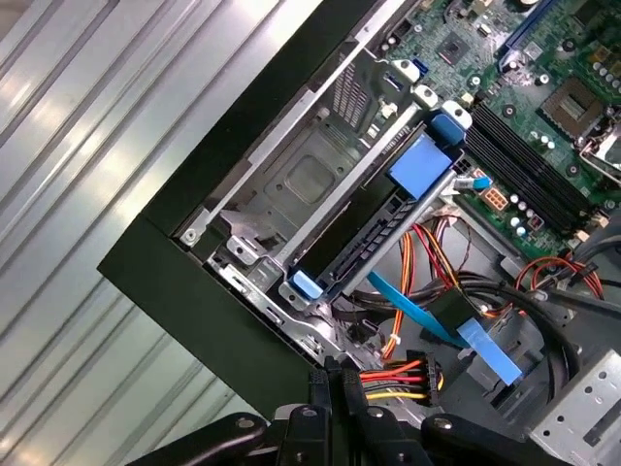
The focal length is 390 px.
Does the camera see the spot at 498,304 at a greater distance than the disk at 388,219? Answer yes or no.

yes

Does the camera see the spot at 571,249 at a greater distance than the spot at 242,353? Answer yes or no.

yes

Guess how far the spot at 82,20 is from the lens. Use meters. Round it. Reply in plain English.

The distance between the lens and the spot at 82,20 is 0.35 m.

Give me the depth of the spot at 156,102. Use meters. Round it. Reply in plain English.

The spot at 156,102 has a depth from the camera of 0.35 m.

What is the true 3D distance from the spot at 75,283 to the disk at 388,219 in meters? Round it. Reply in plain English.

The 3D distance between the spot at 75,283 and the disk at 388,219 comes to 0.32 m.

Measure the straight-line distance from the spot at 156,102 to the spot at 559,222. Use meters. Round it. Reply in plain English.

The Euclidean distance from the spot at 156,102 to the spot at 559,222 measures 0.37 m.

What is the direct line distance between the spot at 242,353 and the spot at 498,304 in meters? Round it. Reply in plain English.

The distance of the spot at 242,353 from the spot at 498,304 is about 0.23 m.

